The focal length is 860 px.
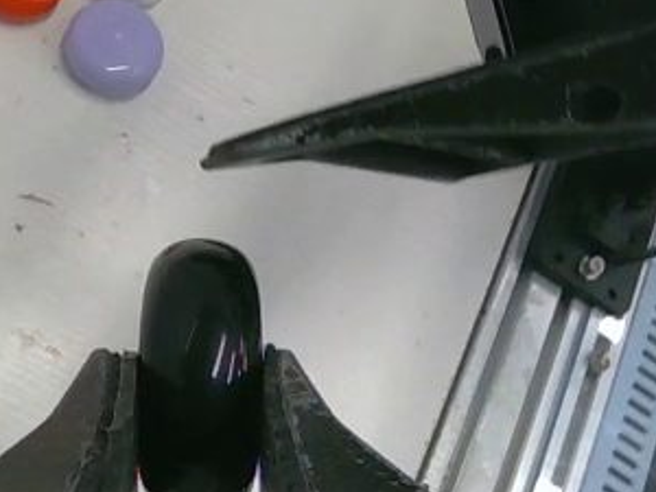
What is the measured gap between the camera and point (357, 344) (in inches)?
17.62

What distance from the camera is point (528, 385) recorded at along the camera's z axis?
0.49 metres

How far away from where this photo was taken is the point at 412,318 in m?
0.47

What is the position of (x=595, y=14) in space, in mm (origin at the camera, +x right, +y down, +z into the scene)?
(60, -53, 207)

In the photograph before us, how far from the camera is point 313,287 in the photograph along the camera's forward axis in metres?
0.45

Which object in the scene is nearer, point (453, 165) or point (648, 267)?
point (453, 165)

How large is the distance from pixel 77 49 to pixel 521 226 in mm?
269

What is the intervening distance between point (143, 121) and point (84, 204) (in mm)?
56

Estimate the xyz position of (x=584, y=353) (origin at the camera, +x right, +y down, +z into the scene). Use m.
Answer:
(0.145, 0.062, 0.513)

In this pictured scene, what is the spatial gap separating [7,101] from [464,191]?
0.843 ft

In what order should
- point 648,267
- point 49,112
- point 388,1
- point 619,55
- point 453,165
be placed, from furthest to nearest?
point 648,267 > point 388,1 > point 49,112 > point 453,165 > point 619,55

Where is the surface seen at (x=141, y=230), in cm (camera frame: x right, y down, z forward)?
(-9.2, -0.7, 41.2)

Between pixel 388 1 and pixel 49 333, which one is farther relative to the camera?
pixel 388 1

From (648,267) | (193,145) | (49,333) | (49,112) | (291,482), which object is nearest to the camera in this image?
(291,482)

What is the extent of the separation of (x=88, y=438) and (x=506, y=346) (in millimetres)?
414

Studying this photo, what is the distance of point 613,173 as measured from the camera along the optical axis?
0.53 metres

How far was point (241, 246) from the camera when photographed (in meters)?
0.43

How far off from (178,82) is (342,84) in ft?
0.32

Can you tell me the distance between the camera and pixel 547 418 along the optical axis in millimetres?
489

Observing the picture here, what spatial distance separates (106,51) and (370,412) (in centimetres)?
22.3

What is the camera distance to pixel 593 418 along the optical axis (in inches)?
19.78

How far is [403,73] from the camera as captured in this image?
20.06 inches

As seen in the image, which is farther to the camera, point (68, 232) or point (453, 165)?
point (68, 232)
